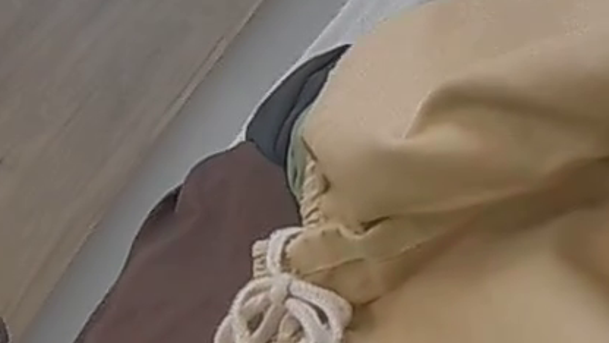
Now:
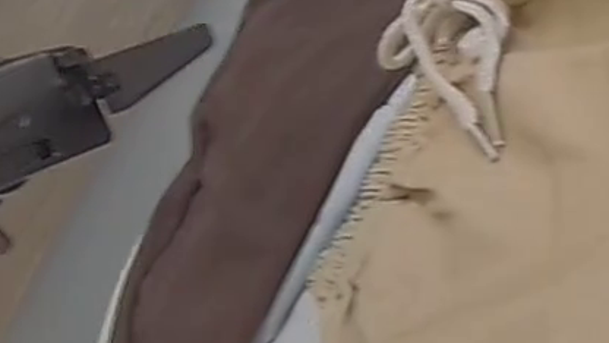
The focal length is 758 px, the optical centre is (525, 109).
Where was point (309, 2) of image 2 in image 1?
[190, 248]
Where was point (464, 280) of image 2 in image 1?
out of view
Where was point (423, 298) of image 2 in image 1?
out of view
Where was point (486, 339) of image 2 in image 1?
out of view
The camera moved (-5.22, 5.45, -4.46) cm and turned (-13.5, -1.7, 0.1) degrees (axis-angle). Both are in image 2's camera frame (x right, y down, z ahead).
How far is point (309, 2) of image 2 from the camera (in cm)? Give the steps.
In image 1: (190, 248)
Lens distortion: too large to triangulate
Depth ~ 50.2 cm
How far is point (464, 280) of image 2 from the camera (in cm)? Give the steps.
In image 1: out of view, so can't triangulate
Depth ~ 25.9 cm
